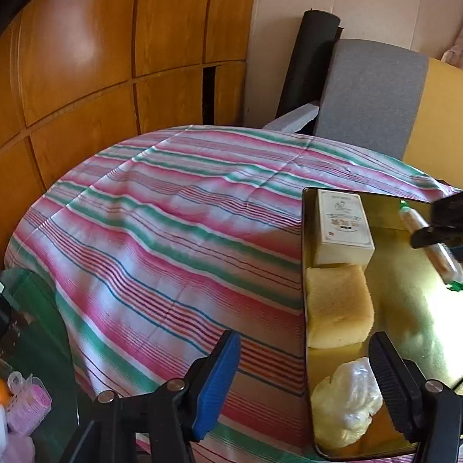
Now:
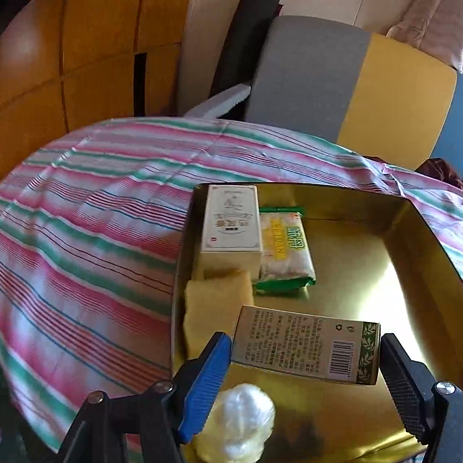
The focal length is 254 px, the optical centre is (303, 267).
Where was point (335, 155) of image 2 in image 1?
[409, 175]
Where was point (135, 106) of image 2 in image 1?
[204, 117]
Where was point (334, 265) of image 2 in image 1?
[421, 270]
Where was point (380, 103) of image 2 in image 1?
[441, 128]
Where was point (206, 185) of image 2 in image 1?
[315, 189]
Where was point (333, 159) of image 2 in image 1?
[409, 179]
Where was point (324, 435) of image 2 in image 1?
hidden
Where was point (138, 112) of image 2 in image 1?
[207, 124]
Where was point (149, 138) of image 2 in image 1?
[234, 145]
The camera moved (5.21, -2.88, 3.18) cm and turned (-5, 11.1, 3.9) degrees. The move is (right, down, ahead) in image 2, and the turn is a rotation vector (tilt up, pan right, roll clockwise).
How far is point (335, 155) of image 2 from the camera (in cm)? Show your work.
Match in image 1: (409, 175)
Lens distortion: too large to triangulate
Depth ≈ 45.8 cm
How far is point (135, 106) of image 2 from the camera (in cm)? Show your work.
Match in image 1: (204, 117)
Lens distortion: too large to triangulate
Depth ≈ 73.8 cm
